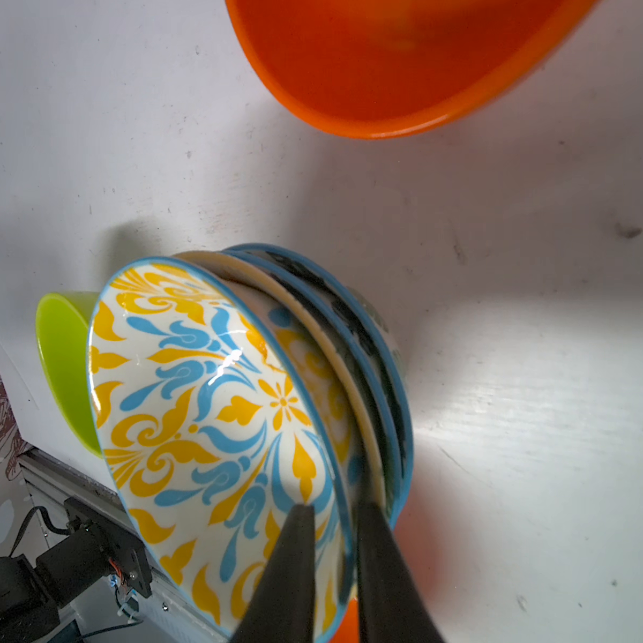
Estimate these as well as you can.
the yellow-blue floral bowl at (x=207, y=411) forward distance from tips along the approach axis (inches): 2.6
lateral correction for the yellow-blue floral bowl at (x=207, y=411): left
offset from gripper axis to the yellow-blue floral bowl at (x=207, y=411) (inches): left: 2.3, down: 0.8
